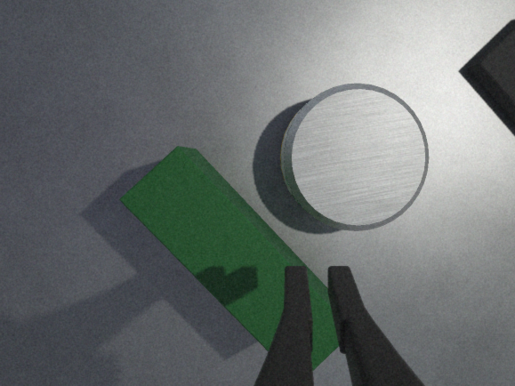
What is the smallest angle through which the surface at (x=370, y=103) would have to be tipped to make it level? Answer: 0°.
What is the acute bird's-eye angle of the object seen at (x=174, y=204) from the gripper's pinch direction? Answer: 47°.
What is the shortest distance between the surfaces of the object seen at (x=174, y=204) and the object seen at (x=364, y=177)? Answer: 0.02 meters.
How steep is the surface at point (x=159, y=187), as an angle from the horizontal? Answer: 0°.
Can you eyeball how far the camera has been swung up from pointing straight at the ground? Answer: 5°.
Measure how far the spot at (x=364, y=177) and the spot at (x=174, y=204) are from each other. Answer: 0.11 meters.
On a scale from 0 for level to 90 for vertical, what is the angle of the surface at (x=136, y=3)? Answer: 0°.
